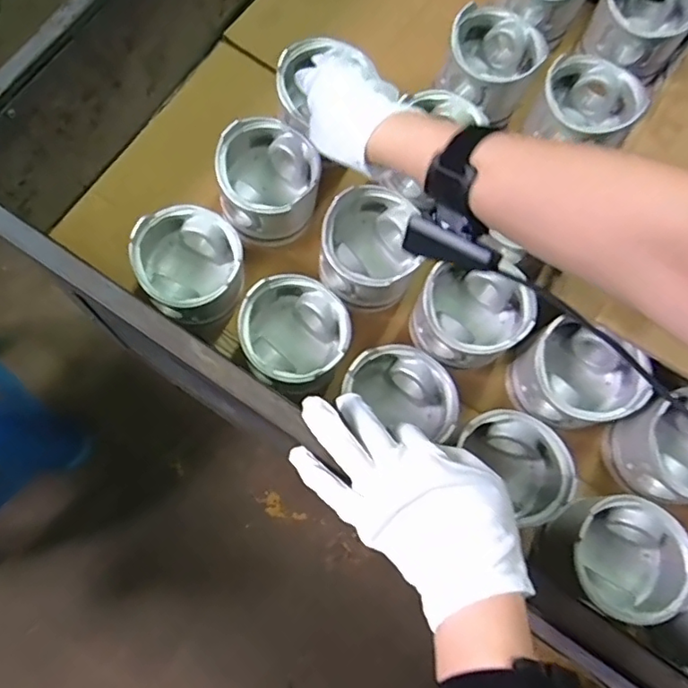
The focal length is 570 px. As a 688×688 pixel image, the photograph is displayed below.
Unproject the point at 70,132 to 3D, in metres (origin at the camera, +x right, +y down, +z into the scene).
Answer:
(-0.275, -0.210, 0.555)

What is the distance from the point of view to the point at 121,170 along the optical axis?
64.1cm

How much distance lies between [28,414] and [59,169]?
496mm

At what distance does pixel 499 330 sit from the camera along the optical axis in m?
0.607

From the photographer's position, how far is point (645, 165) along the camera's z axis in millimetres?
319

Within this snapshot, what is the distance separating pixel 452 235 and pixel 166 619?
0.882m

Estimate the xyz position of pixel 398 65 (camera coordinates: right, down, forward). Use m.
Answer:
(0.075, -0.405, 0.859)

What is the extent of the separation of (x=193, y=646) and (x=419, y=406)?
701 mm

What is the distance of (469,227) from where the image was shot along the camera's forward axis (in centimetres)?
41.3

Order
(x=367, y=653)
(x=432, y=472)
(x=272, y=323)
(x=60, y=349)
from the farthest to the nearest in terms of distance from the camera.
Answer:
(x=60, y=349) > (x=367, y=653) > (x=272, y=323) > (x=432, y=472)

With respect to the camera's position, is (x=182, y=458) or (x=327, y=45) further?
(x=182, y=458)

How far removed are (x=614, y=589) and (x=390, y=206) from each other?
40.8 centimetres

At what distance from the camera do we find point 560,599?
1.340ft

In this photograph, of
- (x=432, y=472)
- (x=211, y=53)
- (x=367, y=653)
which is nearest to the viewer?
(x=432, y=472)

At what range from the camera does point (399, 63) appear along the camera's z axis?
85.7 cm

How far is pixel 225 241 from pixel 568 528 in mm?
421

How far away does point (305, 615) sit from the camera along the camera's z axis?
99.1 cm

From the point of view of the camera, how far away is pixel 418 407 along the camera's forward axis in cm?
57.2

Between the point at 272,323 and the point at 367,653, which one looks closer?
the point at 272,323

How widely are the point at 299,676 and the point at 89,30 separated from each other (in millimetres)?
986

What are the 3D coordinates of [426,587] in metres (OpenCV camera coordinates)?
(0.053, 0.161, 0.372)

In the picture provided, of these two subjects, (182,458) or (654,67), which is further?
(182,458)

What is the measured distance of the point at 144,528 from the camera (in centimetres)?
101.4
